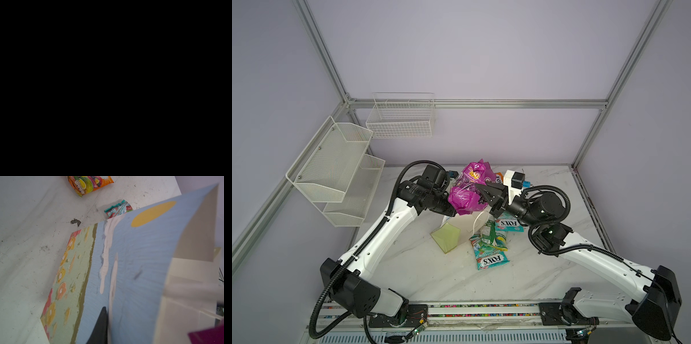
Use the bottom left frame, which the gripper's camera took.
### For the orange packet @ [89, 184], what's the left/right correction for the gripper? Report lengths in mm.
Left: 73 millimeters.

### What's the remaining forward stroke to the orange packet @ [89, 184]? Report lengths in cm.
32.5 centimeters.

